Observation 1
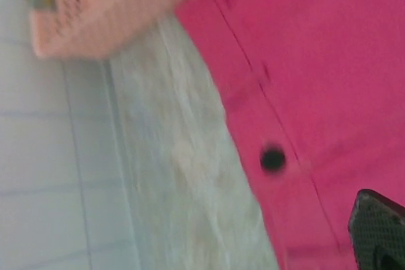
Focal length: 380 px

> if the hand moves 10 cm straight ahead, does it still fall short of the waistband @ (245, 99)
Yes
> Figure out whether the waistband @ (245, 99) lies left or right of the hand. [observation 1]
Right
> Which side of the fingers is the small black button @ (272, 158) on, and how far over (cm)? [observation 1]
Right: 8.3 cm
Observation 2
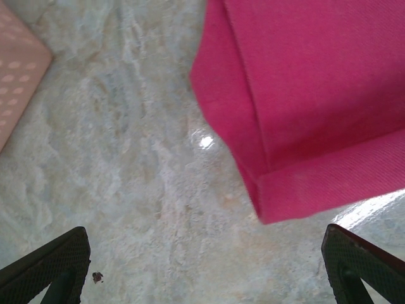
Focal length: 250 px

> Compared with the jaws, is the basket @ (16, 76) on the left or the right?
Left
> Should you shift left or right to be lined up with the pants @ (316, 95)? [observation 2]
Right
